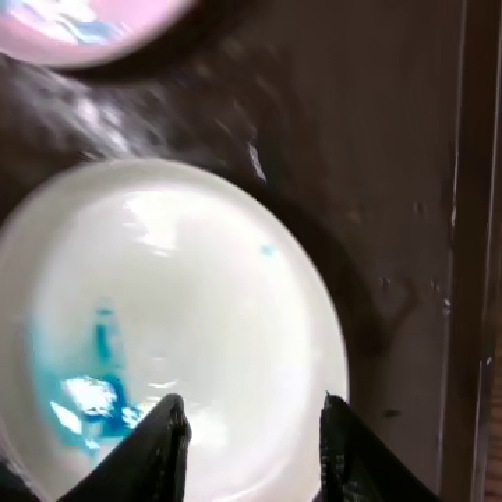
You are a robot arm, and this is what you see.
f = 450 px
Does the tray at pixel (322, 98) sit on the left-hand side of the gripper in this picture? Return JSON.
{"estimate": false}

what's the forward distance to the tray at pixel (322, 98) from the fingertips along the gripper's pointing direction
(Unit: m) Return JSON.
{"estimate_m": 0.127}

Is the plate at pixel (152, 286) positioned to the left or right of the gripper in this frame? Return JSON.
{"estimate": "left"}

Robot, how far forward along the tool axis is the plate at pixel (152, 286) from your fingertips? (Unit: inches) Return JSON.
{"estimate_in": 4.6}

